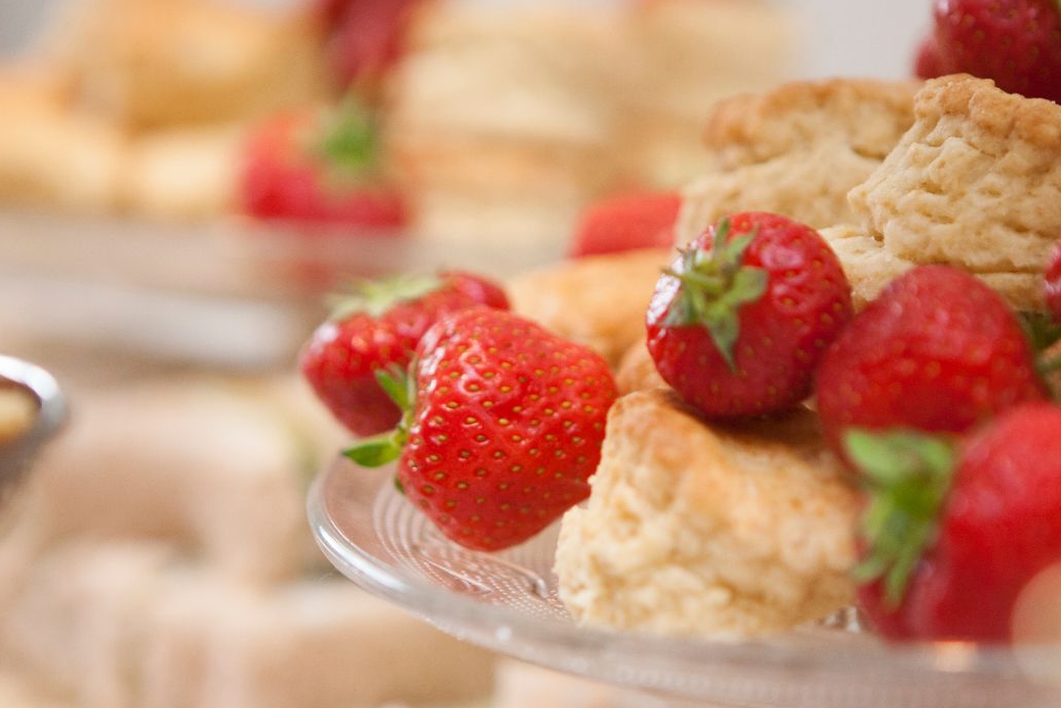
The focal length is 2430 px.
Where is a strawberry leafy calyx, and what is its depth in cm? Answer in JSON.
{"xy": [899, 502], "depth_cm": 32.9}
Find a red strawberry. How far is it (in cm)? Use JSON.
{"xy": [981, 520], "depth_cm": 31.7}
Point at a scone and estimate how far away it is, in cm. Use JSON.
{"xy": [1000, 177], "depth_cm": 37.6}
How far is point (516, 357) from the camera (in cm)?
39.0
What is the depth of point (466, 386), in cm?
38.8
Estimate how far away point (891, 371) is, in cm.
34.4
